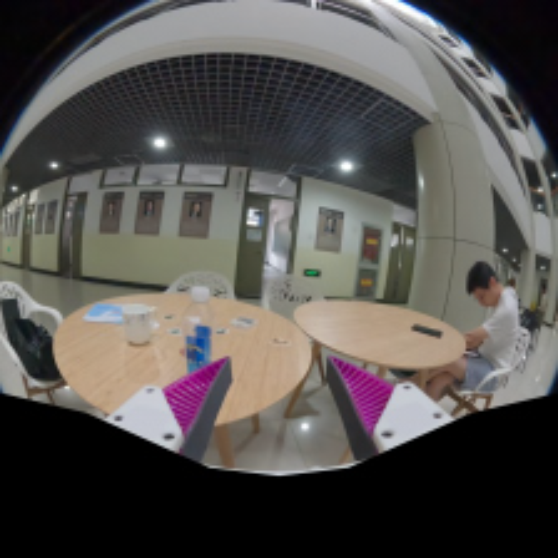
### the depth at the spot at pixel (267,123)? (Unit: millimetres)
Around 2077 millimetres

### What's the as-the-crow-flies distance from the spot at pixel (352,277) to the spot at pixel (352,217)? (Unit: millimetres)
Around 1324 millimetres

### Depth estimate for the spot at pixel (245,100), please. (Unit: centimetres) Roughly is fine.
Around 161 centimetres

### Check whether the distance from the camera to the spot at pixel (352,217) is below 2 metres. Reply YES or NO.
NO

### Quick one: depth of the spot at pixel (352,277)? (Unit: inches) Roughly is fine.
Around 185 inches

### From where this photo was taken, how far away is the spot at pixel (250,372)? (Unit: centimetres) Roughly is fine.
Around 47 centimetres

